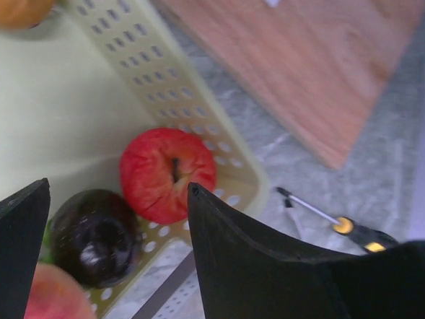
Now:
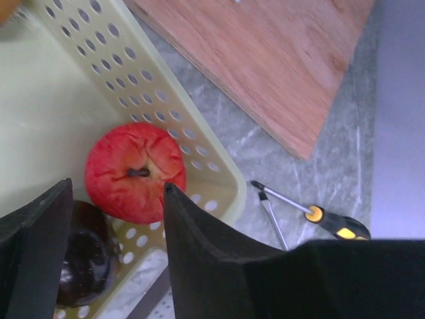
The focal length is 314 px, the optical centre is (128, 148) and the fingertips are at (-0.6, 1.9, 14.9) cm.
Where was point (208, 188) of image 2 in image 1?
[231, 182]
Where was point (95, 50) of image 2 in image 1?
[124, 48]
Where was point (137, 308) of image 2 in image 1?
[152, 298]
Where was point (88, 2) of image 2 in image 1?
[117, 3]
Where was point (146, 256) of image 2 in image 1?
[166, 246]
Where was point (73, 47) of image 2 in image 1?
[103, 45]
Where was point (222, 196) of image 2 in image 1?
[244, 191]
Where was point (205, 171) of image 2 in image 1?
[227, 166]
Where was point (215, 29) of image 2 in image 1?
[248, 35]
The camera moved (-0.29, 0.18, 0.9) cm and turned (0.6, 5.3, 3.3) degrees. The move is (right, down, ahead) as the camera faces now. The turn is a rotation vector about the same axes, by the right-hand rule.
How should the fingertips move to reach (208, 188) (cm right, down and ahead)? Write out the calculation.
In image 1: (231, 182)
Lens distortion: small
With the camera's turn undone = (231, 182) rotated by (-0.6, -5.3, -3.3) degrees = (202, 179)
Shift in y = 179 - 188 = -9 px, too small to triangulate
Depth by eye ~ 20.9 cm
Right of the camera = (x - centre x) * depth / focal length = (208 - 128) * 20.9 / 314 = 5.3 cm
Down from the camera = (y - centre y) * depth / focal length = (188 - 148) * 20.9 / 314 = 2.7 cm
From the fingertips = (right, down, depth) - fingertips = (5.3, 2.7, 20.9) - (-0.6, 1.9, 14.9) = (5.9, 0.8, 6.0) cm
Between the fingers? no
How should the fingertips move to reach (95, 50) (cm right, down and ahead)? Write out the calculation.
In image 1: (124, 48)
Lens distortion: small
With the camera's turn undone = (124, 48) rotated by (-0.6, -5.3, -3.3) degrees = (89, 52)
Shift in x = 89 - 95 = -6 px, too small to triangulate
Depth by eye ~ 19.3 cm
Right of the camera = (x - centre x) * depth / focal length = (95 - 128) * 19.3 / 314 = -2.0 cm
Down from the camera = (y - centre y) * depth / focal length = (50 - 148) * 19.3 / 314 = -6.0 cm
From the fingertips = (right, down, depth) - fingertips = (-2.0, -6.0, 19.3) - (-0.6, 1.9, 14.9) = (-1.4, -7.9, 4.4) cm
Between the fingers? no
